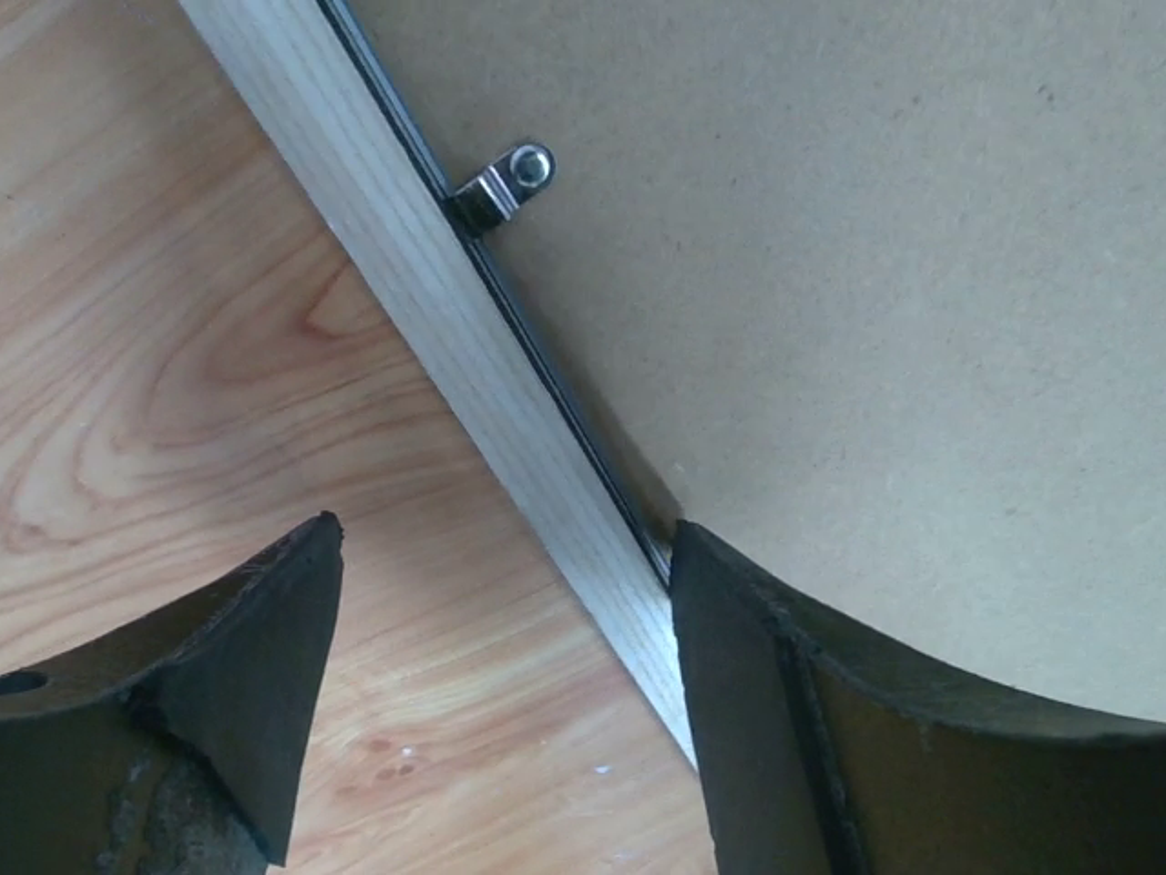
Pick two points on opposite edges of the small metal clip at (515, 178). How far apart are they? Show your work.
Real size ~ 1.8 cm
Edges: (460, 222), (548, 153)
Size in the image = sqrt((548 - 460)**2 + (222 - 153)**2) = 112 px
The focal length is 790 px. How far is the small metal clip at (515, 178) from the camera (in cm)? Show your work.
Distance = focal length * real size / size in the image = 790 * 1.8 / 112 = 12.7 cm
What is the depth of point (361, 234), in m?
0.127
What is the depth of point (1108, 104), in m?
0.127
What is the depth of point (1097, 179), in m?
0.133
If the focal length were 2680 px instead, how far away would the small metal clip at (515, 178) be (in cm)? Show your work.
Distance = focal length * real size / size in the image = 2680 * 1.8 / 112 = 43.1 cm
